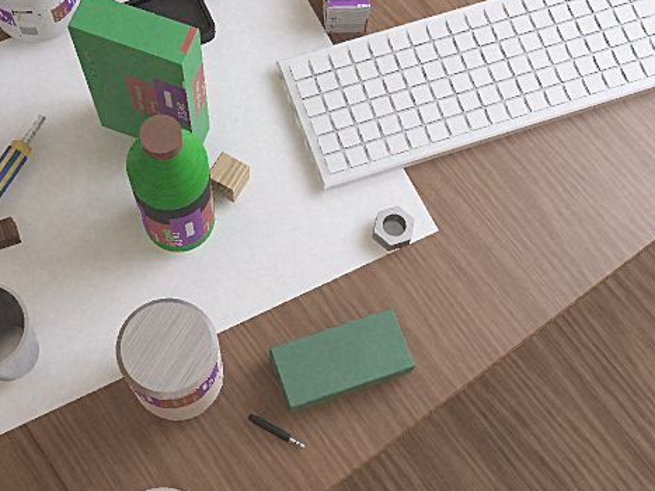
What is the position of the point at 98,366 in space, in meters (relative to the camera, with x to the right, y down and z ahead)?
(-0.188, 0.100, 0.807)

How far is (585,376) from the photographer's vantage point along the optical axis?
60.38 inches

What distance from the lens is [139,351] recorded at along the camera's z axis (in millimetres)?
703

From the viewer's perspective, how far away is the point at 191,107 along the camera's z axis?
78.4 centimetres

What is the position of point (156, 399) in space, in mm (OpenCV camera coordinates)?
(-122, 109, 701)

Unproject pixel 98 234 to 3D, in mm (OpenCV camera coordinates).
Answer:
(-197, -9, 843)

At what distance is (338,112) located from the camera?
2.875 ft

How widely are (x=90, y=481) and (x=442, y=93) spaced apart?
449 mm

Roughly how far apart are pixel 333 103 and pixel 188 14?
16.4 cm

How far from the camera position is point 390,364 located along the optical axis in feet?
2.610

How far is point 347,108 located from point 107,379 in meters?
0.313

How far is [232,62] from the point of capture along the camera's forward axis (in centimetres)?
90.5

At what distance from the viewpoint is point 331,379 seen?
0.788 m

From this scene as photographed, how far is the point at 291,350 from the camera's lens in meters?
0.794

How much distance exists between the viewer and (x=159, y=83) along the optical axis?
75.2cm
